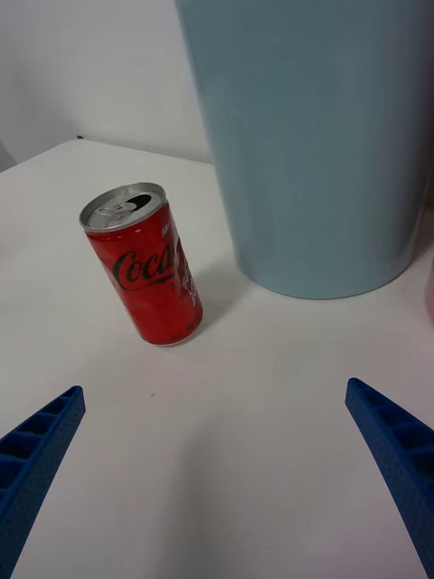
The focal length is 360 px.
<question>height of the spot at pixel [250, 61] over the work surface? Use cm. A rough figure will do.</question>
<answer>16 cm</answer>
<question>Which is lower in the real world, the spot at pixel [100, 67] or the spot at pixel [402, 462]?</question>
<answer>the spot at pixel [402, 462]</answer>
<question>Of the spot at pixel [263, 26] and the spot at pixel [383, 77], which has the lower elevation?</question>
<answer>the spot at pixel [383, 77]</answer>
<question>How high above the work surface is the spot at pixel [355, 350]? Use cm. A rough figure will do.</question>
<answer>0 cm</answer>
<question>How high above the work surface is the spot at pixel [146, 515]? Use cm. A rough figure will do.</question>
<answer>0 cm</answer>
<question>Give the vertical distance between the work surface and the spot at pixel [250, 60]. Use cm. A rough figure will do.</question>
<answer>16 cm</answer>
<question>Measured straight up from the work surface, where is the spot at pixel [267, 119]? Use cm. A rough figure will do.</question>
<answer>13 cm</answer>
